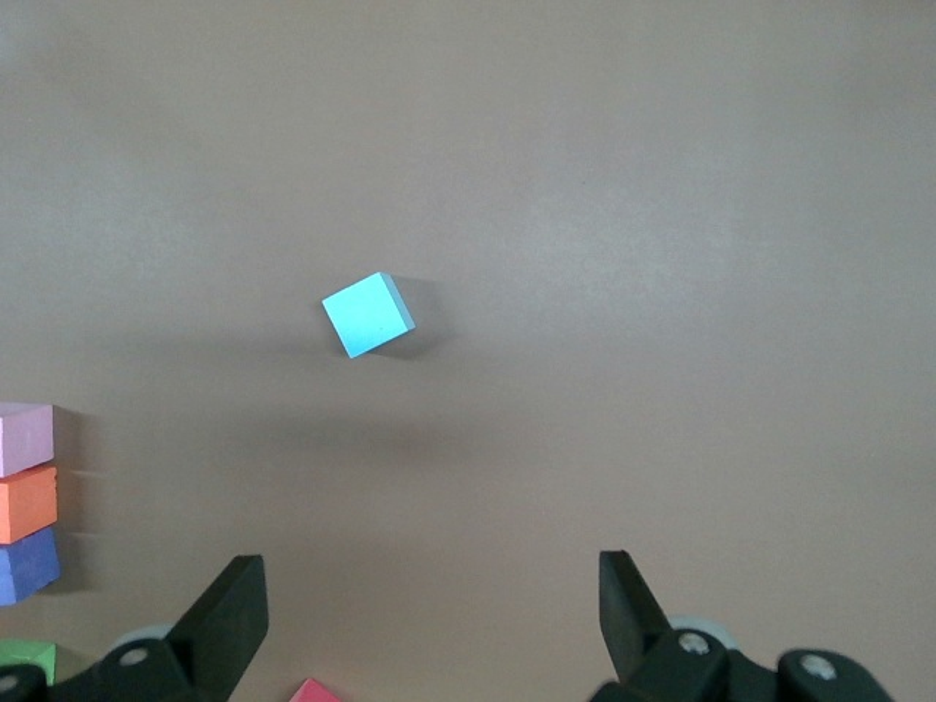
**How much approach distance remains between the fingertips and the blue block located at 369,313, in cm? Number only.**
35.3

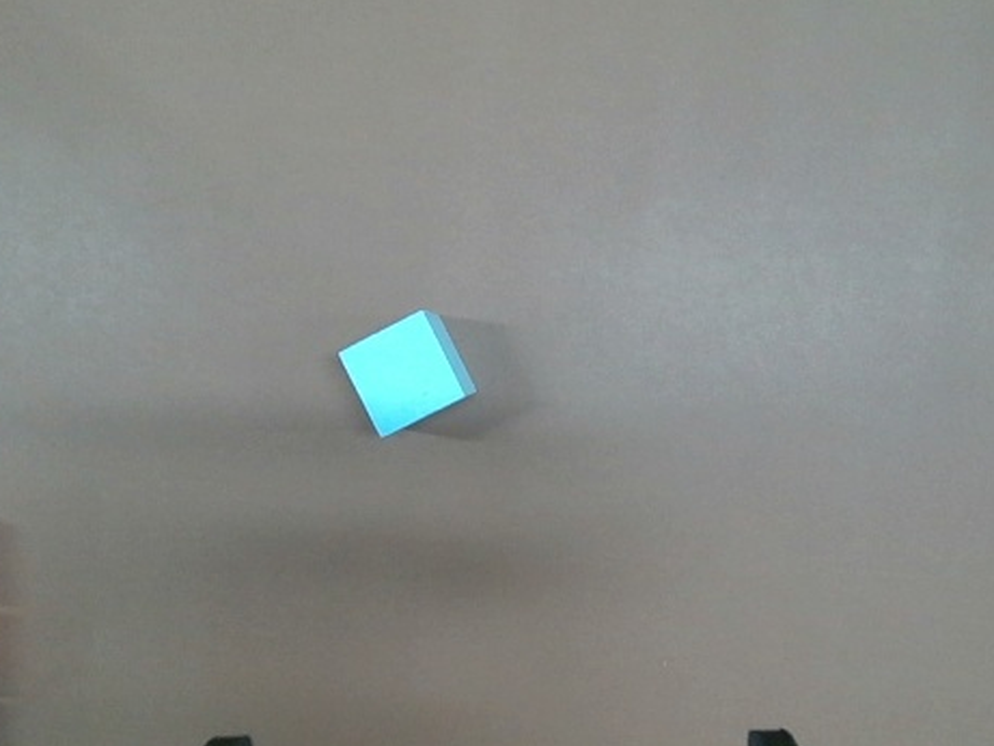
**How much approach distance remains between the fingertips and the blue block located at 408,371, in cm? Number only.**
35.5

